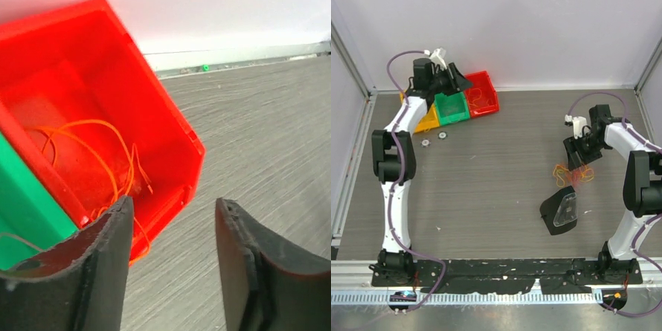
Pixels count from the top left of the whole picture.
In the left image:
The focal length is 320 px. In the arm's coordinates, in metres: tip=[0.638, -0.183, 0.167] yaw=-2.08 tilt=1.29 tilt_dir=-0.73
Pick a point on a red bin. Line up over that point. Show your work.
Red bin: pixel (70, 66)
Spot straight below the gripper: (71, 235)
Error right in the picture ~ -0.024 m
Error up in the picture ~ 0.139 m
Picture right, in the arm's axes = (cos(yaw), sin(yaw)) = (cos(-2.08), sin(-2.08)) = (-0.487, -0.873)
Picture up, in the arm's axes = (-sin(yaw), cos(yaw)) = (0.873, -0.487)
Move = error right * picture right + error up * picture up = -0.024 * (-0.487, -0.873) + 0.139 * (0.873, -0.487) = (0.133, -0.047) m
New position = tip + move = (0.638, -0.183) + (0.133, -0.047) = (0.771, -0.230) m
Length of the move = sqrt(0.133**2 + (-0.047)**2) = 0.141 m
Lined up to begin with (within 0.02 m)? 0.141 >= 0.02, so no
